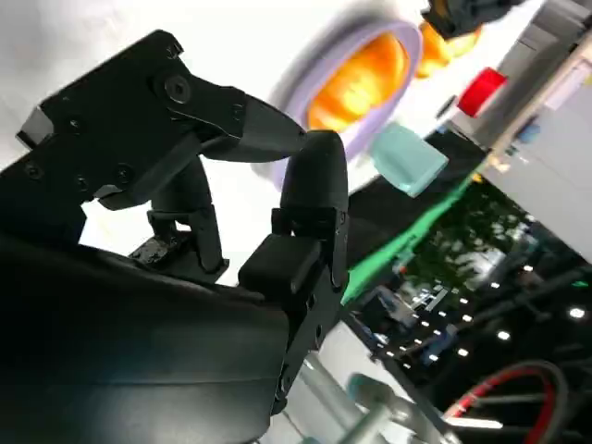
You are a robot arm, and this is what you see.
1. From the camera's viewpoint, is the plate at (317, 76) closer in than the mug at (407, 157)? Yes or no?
Yes.
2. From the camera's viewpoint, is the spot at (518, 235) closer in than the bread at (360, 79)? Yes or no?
No.
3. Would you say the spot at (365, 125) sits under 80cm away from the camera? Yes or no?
Yes.
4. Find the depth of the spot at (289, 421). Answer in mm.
The depth is 1731mm.
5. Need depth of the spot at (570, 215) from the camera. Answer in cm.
Roughly 233.5cm from the viewpoint.
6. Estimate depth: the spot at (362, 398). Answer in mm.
It's roughly 1433mm from the lens.
